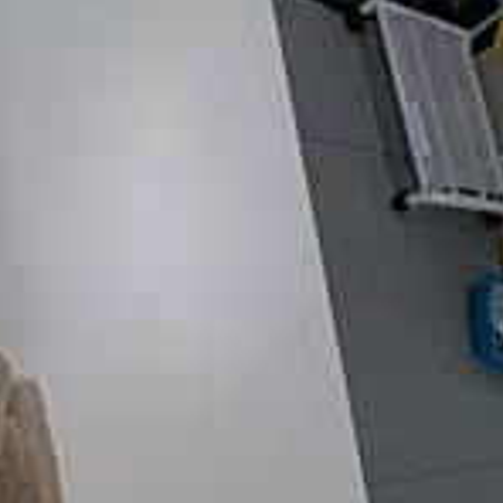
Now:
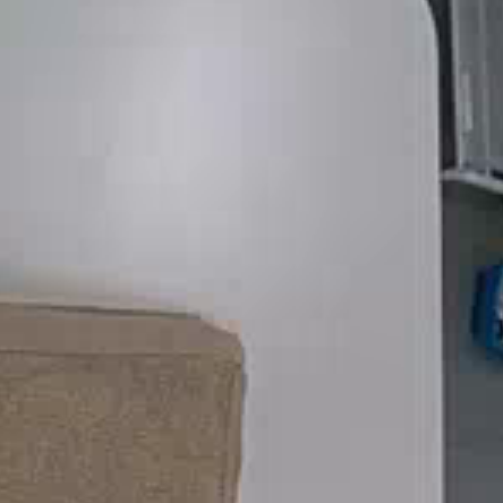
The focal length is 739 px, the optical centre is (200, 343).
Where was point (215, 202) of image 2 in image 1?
[37, 148]
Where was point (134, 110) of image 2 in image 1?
out of view
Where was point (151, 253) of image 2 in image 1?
out of view
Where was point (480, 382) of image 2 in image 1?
[493, 399]
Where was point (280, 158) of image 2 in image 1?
[107, 105]
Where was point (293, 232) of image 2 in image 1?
[133, 174]
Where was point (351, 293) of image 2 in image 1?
[212, 232]
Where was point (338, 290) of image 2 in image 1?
[195, 228]
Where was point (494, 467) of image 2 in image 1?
out of view
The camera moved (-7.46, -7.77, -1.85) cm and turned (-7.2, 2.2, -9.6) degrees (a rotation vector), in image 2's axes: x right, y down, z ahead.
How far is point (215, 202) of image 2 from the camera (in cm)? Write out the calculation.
Match in image 1: (37, 148)
Lens distortion: small
With the camera's turn undone = (37, 148) rotated by (7.2, -2.2, 9.6) degrees = (44, 14)
Shift in y = 14 - 202 = -188 px
Pixels from centre = 14 - 343 = -329 px
Depth = (focal length · move down - pixels from centre · move ahead) / shift = (739 · (-7.77) - (-329) · (-1.85)) / (-188) = (-5742.03 - 608.65) / (-188) = -6350.68 / (-188) = 33.8 cm
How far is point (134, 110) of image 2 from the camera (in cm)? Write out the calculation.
Match in image 1: out of view, so can't triangulate
Depth ≈ 31.3 cm
